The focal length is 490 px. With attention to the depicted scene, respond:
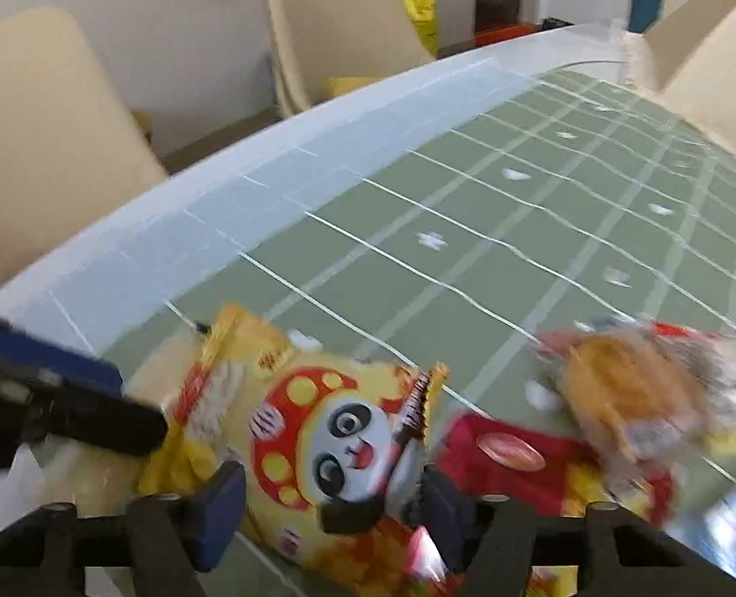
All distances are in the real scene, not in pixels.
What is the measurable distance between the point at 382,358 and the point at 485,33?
3.576m

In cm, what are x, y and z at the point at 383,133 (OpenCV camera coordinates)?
(1.3, -12.5, 36.3)

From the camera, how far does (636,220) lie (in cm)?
29.1

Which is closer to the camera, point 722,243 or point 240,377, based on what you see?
point 240,377

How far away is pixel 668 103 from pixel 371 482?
1.753ft

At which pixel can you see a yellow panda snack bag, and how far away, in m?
(324,433), 0.139 m

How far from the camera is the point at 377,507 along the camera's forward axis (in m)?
0.130

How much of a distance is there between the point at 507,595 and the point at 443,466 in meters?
0.117

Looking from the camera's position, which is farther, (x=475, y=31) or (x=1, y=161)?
(x=475, y=31)

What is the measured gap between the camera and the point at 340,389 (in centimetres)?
14.5

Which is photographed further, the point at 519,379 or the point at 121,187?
the point at 121,187

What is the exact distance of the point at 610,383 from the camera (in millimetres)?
183

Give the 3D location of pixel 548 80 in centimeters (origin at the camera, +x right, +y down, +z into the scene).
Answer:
(19.5, -23.7, 47.3)

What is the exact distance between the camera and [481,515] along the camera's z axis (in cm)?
9.0

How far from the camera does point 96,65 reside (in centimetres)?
70.3

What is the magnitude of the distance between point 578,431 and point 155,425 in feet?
0.524

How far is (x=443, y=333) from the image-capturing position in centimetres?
22.2

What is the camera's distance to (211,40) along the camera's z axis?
1.664 metres

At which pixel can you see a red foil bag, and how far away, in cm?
(509, 455), 17.2 cm
